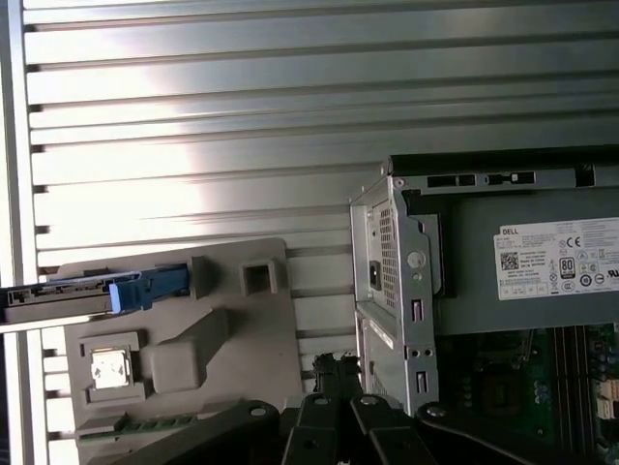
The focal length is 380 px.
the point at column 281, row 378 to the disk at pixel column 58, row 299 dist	21.4 cm
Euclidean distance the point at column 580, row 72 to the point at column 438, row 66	14.5 cm
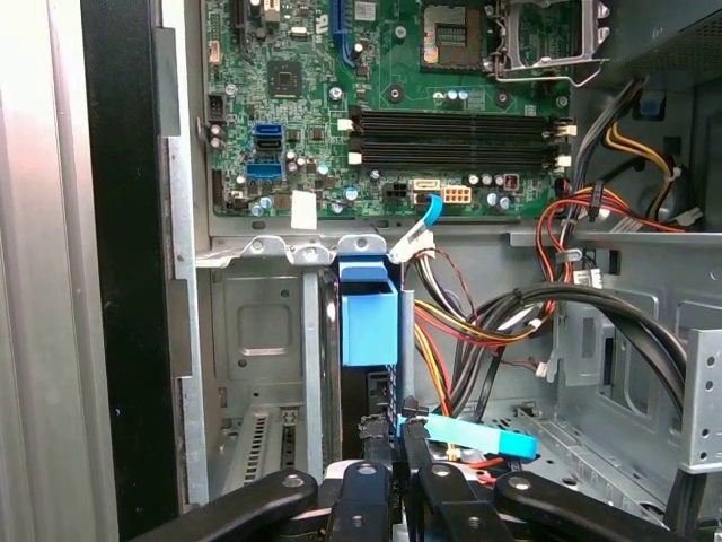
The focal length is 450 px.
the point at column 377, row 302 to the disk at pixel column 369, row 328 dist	1.0 cm
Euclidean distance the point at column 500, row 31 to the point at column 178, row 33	24.4 cm
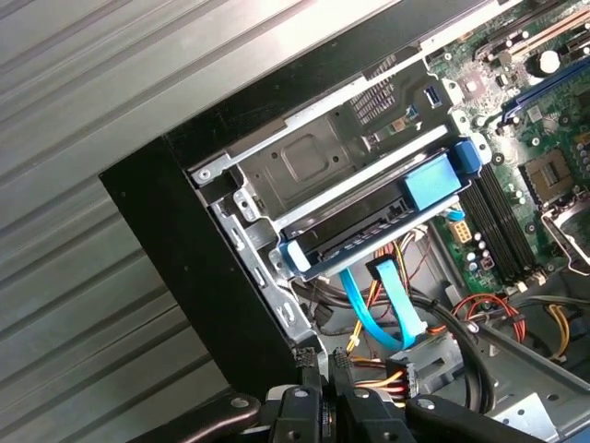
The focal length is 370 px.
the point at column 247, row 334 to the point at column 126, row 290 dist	21.7 cm
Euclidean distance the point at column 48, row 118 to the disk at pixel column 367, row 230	30.8 cm
